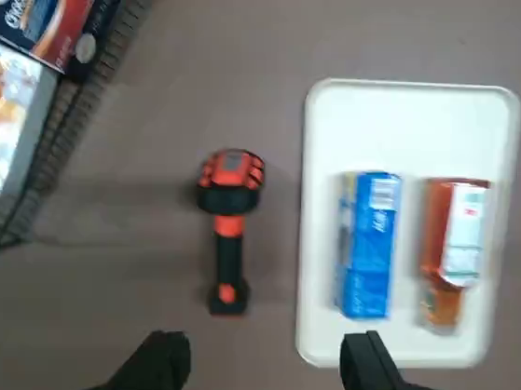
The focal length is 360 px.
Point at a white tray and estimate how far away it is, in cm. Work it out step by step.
Location: (407, 350)
Endpoints: (299, 222), (504, 232)
Span in the image = √((504 − 299)² + (232 − 222)²) = 205 px
Actual span ≈ 27.6 cm
Depth = focal length × actual span ÷ span in the image = 360 × 27.6 ÷ 205 = 48.5 cm
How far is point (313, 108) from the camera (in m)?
0.444
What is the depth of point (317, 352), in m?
0.508
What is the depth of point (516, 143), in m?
0.460
